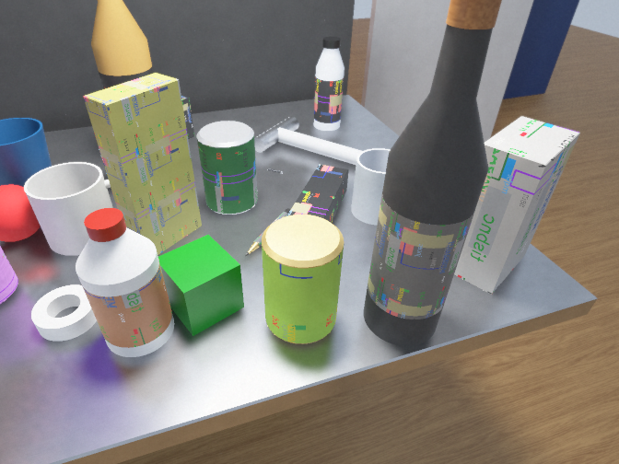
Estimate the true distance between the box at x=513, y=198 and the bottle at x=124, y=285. about 36.4 cm
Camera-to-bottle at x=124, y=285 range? about 34.7 cm
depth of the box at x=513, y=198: about 41.6 cm
